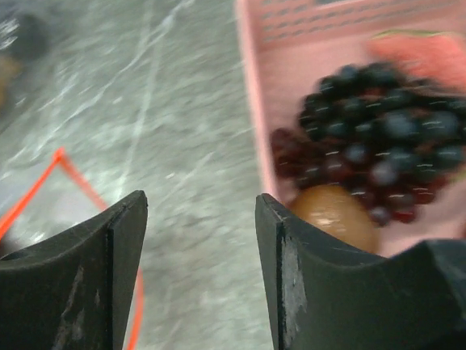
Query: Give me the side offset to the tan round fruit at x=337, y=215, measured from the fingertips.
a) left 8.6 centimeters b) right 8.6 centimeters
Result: b
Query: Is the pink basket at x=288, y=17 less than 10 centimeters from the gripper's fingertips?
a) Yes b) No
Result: b
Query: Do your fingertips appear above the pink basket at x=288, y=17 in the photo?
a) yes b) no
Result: b
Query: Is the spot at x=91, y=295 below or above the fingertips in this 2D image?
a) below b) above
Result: a
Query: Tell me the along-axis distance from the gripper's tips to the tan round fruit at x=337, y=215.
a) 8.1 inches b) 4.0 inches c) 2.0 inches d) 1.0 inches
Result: d
